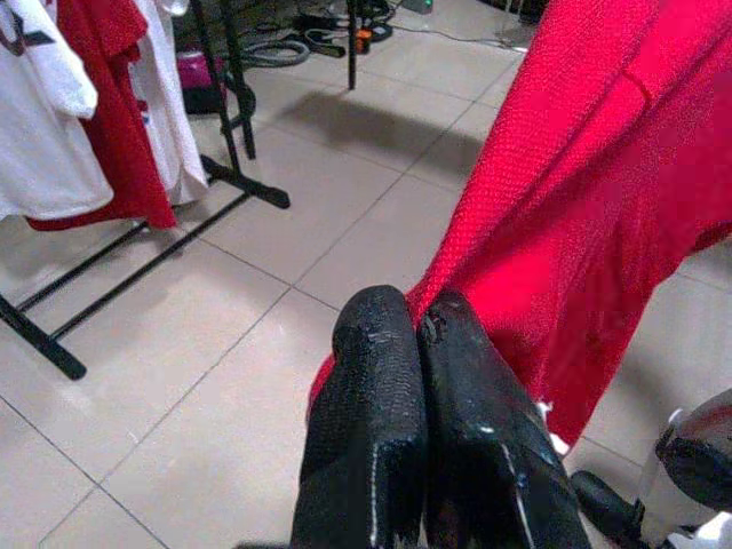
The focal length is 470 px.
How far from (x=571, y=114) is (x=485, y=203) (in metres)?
0.023

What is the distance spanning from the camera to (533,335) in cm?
11.5

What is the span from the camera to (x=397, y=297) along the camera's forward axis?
0.080 metres

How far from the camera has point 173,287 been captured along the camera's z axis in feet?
3.588

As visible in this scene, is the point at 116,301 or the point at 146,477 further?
the point at 116,301

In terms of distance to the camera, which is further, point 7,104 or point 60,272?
point 60,272

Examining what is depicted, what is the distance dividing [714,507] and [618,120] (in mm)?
614

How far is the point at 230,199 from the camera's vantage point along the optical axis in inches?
51.54

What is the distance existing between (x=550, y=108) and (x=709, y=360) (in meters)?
1.121

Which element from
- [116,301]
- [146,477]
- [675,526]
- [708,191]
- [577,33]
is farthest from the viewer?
[116,301]

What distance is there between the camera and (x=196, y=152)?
3.413 ft

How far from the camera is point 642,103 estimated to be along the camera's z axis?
91mm

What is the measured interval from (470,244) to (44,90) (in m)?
0.884

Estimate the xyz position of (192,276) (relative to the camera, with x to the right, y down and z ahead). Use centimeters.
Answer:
(-42.5, 0.6, 111.5)

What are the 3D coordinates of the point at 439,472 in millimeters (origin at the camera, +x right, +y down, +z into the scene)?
(9, 26, 60)

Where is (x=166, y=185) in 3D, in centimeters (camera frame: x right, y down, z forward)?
(-46.8, -20.2, 106.7)

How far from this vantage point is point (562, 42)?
0.277ft

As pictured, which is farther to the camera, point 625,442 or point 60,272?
point 60,272

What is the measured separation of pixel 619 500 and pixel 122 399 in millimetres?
919

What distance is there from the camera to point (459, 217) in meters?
0.081

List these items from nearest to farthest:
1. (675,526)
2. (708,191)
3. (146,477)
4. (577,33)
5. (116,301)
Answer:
(577,33)
(708,191)
(675,526)
(146,477)
(116,301)

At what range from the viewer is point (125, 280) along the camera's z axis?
3.621 ft
